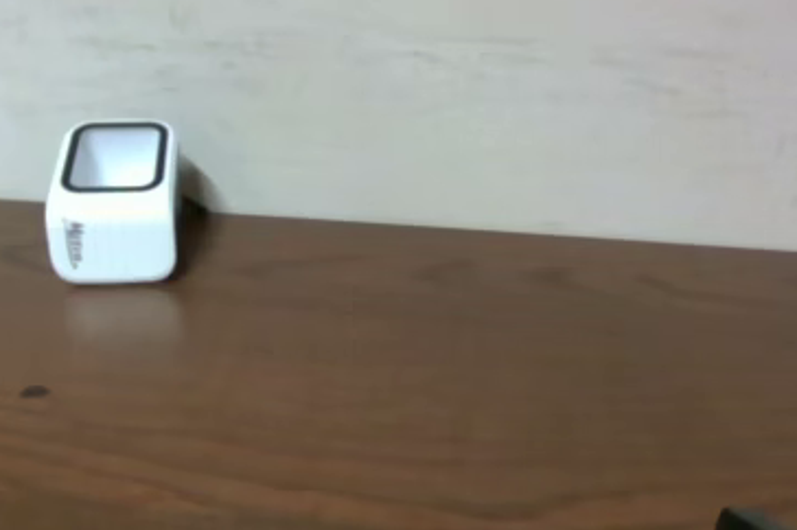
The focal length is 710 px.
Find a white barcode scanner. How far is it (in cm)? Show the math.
Pixel: (112, 200)
Endpoints: (47, 202), (178, 202)
Size in the image = 178 - 47 = 131 px
Physical size ≈ 8.7 cm
Distance = focal length × physical size / size in the image = 710 × 8.7 / 131 = 47.2 cm
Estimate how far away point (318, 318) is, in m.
0.473
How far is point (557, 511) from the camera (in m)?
0.326
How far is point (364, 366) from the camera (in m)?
0.425
